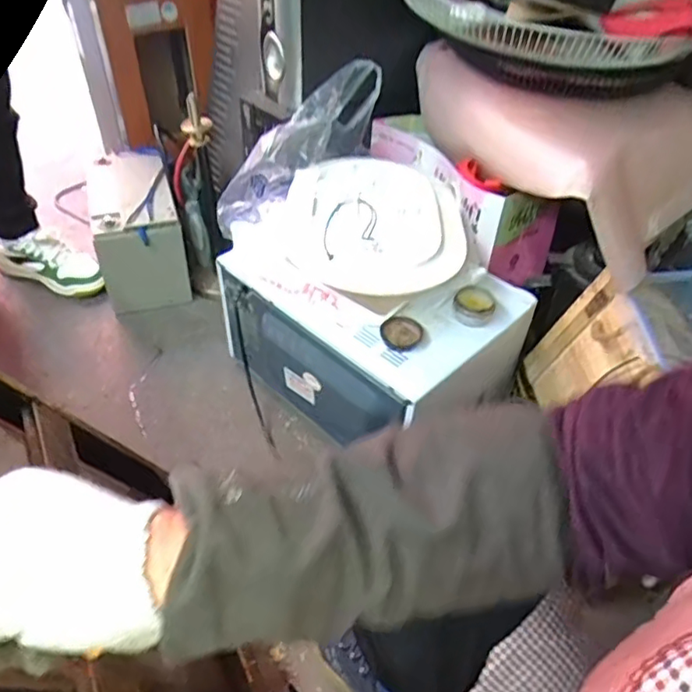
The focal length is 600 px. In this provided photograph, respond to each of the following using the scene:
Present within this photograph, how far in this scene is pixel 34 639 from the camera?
0.877 feet

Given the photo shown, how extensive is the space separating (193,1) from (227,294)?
2.292 ft

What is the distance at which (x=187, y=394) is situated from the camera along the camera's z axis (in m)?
1.158

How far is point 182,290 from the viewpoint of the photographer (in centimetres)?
130.8

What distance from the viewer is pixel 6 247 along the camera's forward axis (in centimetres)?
132.1

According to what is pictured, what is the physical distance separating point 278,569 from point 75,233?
147.1 centimetres

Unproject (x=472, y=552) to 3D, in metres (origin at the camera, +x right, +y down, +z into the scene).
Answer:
(0.064, 0.104, 0.301)

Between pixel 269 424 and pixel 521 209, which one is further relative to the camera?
pixel 269 424

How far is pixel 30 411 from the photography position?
2.186ft

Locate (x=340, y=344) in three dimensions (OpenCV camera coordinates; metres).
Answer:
(-0.008, -0.003, 0.902)

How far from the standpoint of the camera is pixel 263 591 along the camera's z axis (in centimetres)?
28.4

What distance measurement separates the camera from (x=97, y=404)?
1.134 metres

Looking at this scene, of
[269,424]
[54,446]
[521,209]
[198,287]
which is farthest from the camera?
[198,287]

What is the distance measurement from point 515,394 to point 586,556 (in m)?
0.821

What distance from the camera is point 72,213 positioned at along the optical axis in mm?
1587

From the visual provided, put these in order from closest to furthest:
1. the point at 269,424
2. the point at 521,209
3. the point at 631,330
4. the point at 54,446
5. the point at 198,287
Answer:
the point at 54,446 < the point at 631,330 < the point at 521,209 < the point at 269,424 < the point at 198,287

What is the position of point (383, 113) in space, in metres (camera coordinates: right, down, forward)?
(0.079, -0.483, 1.245)

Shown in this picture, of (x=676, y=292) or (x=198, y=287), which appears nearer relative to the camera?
(x=676, y=292)

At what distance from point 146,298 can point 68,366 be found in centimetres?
20.9

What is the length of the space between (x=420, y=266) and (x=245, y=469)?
46.7 cm

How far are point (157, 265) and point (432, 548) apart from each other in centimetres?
107.9

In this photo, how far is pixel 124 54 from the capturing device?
127.4cm

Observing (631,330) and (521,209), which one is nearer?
(631,330)
